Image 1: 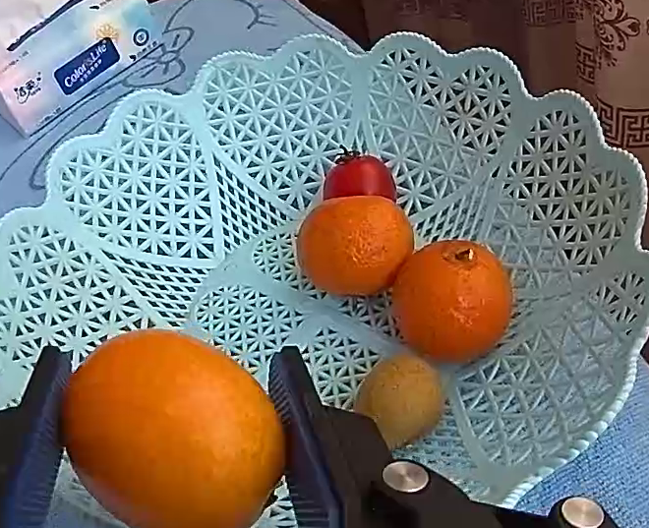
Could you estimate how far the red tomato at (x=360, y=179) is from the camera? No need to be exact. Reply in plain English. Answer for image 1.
Around 23 centimetres.
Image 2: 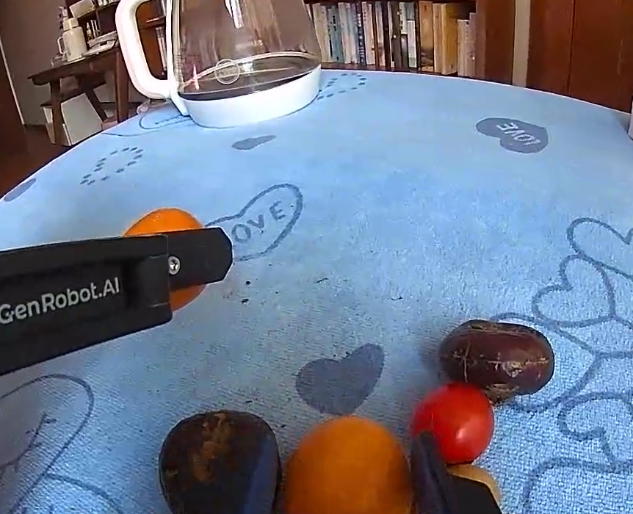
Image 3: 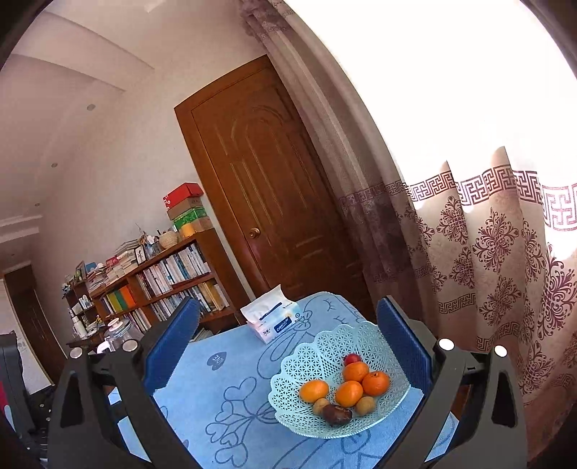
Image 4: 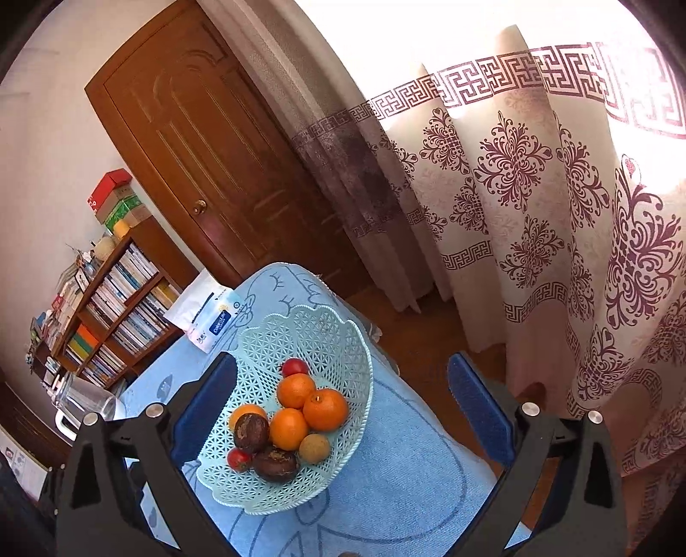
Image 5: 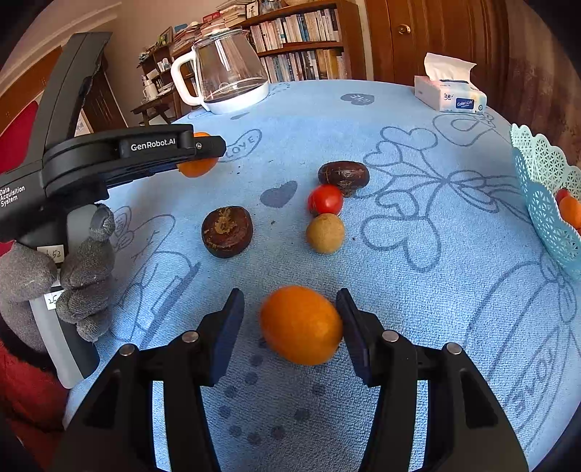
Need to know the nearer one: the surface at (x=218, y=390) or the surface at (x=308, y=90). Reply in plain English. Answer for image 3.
It looks like the surface at (x=218, y=390) is nearer.
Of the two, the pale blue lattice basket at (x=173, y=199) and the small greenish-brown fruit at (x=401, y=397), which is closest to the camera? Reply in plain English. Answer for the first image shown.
The small greenish-brown fruit.
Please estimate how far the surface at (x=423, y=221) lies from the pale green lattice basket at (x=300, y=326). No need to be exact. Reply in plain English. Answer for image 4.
Estimated: 71 centimetres.
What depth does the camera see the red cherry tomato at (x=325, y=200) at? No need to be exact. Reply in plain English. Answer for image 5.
Roughly 16 centimetres from the viewpoint.
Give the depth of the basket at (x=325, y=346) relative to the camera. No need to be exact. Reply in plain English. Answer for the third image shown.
About 35 centimetres from the camera.
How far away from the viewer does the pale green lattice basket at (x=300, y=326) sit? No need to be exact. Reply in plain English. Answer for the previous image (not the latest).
The depth is 29 centimetres.
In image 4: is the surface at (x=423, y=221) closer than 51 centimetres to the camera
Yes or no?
no
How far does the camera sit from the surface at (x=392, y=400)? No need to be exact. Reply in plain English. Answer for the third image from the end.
It's roughly 20 centimetres from the lens.
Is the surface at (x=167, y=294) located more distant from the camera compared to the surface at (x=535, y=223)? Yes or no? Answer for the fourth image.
yes
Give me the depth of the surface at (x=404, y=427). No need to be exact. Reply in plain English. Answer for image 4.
That's 19 centimetres.
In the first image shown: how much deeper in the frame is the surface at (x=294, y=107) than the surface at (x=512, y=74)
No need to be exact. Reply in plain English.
It's 4 centimetres farther away.
